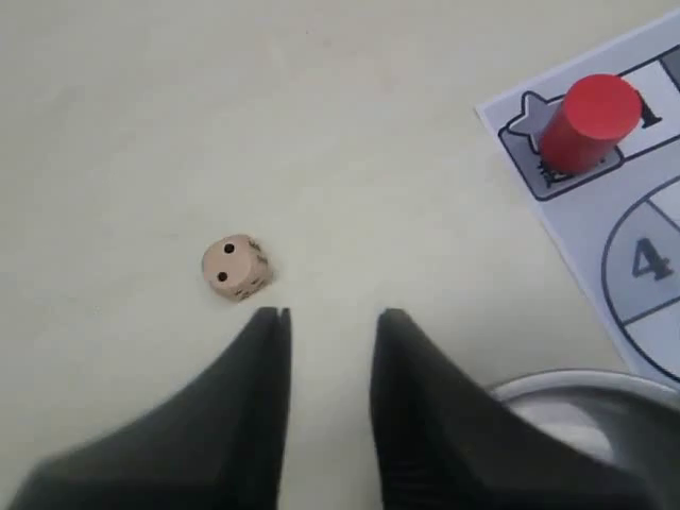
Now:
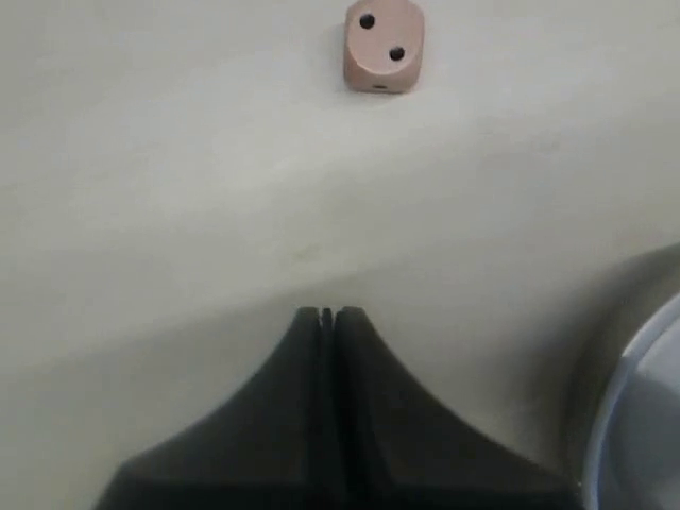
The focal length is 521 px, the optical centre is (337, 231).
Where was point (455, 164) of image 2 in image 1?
[304, 343]
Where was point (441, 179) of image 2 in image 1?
[296, 356]
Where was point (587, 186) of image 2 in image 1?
hidden
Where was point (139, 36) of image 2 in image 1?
[89, 279]
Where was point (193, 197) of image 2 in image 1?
[120, 388]
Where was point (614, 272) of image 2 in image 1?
hidden
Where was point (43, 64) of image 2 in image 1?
[27, 305]
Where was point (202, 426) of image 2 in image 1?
on the gripper
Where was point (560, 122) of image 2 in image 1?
[376, 305]
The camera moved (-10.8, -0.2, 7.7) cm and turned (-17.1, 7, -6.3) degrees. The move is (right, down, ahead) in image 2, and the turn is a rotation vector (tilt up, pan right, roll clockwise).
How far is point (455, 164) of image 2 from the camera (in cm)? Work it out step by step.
Match in image 1: (304, 343)
Lens distortion: small
Corrected for the turn = (304, 343) rotated by (17.1, -7, 6.3) degrees = (237, 179)
Shift in x = 237 - 455 = -218 px
Pixels from centre = 237 - 337 = -100 px
Depth = (focal length × move right - pixels from centre × move ahead) / shift = (521 × (-10.8) - (-100) × 7.7) / (-218) = (-5626.8 - (-770)) / (-218) = -4856.8 / (-218) = 22.3 cm
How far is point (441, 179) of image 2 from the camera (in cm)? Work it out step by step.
Match in image 1: (296, 356)
Lens distortion: small
Corrected for the turn = (296, 356) rotated by (17.1, -7, 6.3) degrees = (228, 190)
Shift in x = 228 - 441 = -213 px
Pixels from centre = 228 - 337 = -109 px
Depth = (focal length × move right - pixels from centre × move ahead) / shift = (521 × (-10.8) - (-109) × 7.7) / (-213) = (-5626.8 - (-839.3)) / (-213) = -4787.5 / (-213) = 22.5 cm
